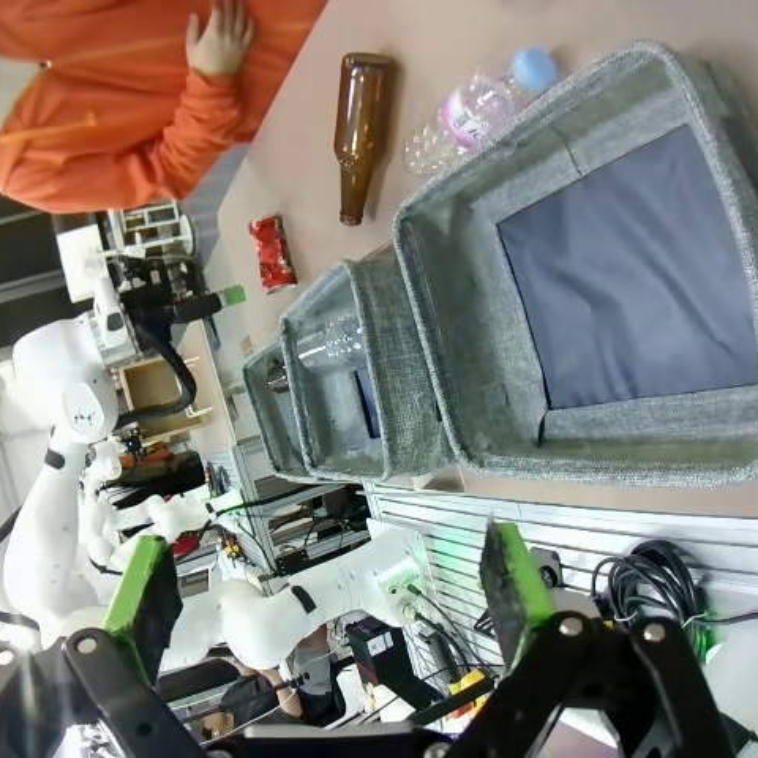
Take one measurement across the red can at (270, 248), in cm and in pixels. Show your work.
Physical span ≈ 11.7 cm
Edges: (263, 218), (281, 287)
Span in pixels = √((281 - 263)² + (287 - 218)²) = 71 px
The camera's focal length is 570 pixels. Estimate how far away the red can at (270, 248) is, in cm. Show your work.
Distance from the camera = focal length · physical span / span in pixels = 570 · 11.7 / 71 = 93.9 cm
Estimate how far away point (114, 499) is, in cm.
251.0
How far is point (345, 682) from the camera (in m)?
2.699
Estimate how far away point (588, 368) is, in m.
0.397
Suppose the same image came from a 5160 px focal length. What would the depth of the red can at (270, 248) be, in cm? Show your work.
Distance from the camera = focal length · physical span / span in pixels = 5160 · 11.7 / 71 = 850.3 cm
